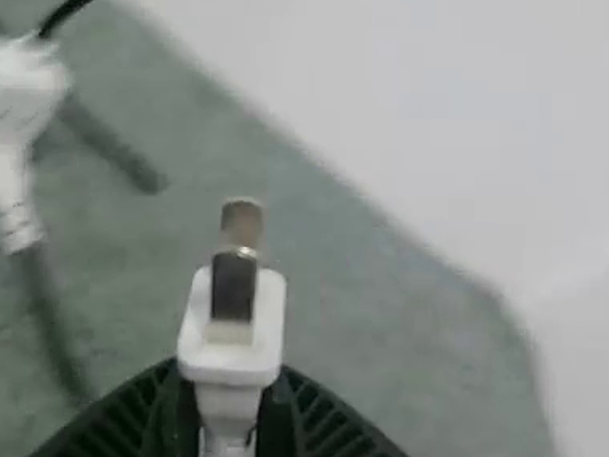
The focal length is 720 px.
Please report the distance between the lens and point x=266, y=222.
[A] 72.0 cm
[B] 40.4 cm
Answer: [B]
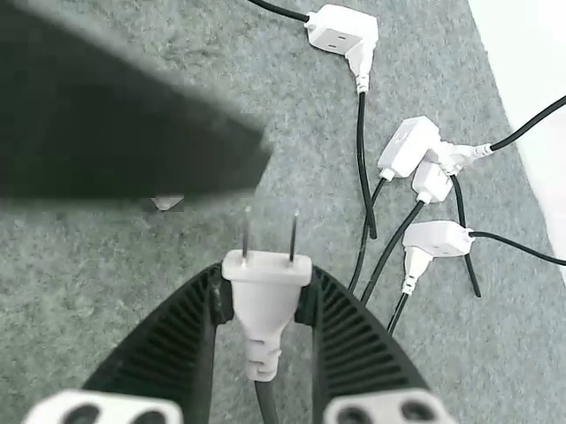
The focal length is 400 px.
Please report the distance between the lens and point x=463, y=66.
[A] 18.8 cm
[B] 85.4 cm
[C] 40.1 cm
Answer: [C]
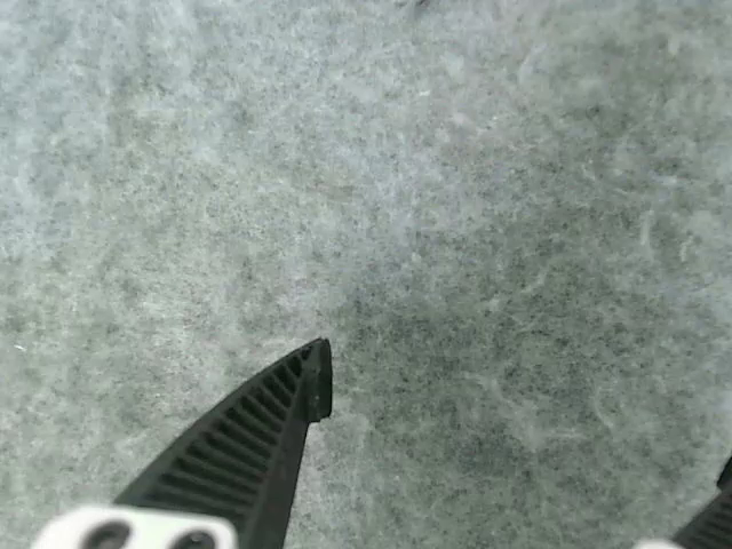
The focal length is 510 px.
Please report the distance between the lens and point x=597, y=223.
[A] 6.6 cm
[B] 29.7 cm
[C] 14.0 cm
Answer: [C]
